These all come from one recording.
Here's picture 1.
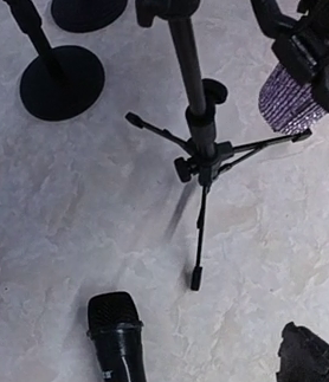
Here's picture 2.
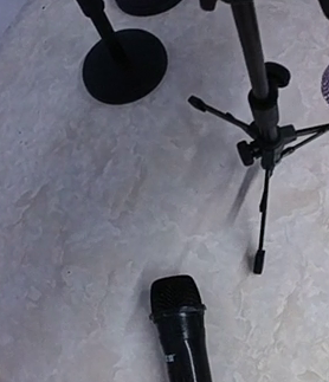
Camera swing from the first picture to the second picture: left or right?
left
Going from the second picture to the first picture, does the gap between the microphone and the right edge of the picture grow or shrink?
grow
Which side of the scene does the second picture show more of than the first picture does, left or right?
left
